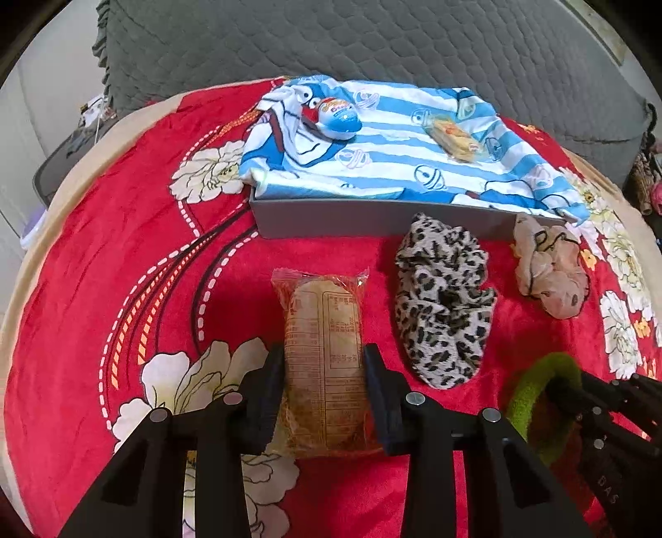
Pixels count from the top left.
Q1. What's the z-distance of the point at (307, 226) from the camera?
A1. 167 millimeters

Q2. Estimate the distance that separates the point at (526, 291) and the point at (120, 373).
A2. 271 millimeters

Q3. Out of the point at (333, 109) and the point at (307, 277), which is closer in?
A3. the point at (307, 277)

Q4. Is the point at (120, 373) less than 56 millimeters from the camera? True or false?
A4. false

